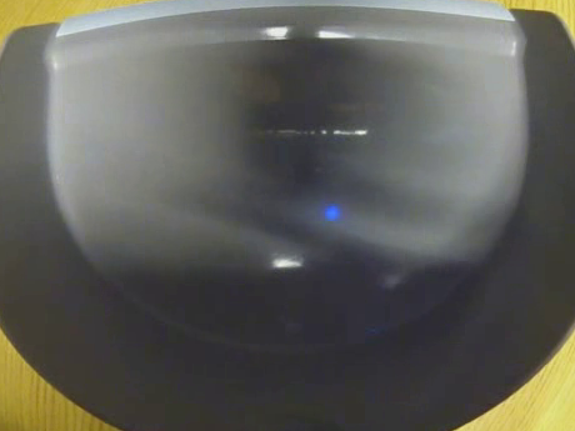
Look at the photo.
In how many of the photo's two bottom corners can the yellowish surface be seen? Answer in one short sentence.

It can be seen in two bottom corners.

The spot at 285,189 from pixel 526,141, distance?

Roughly 0.093m.

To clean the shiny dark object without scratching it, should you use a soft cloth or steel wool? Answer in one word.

Cloth

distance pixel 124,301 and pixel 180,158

Roughly 0.063m.

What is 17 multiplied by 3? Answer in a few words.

It is 51

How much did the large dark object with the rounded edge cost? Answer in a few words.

Can't tell from the photo

